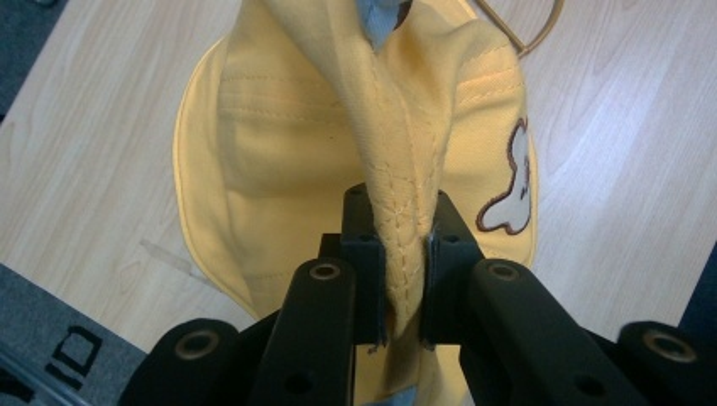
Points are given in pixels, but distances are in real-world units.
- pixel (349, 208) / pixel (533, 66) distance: 26.8 centimeters.
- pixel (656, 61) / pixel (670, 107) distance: 3.8 centimeters.
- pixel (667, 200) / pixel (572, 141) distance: 8.0 centimeters.
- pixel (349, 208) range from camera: 9.8 centimeters.
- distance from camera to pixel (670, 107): 27.7 centimeters.
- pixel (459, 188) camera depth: 14.5 centimeters.
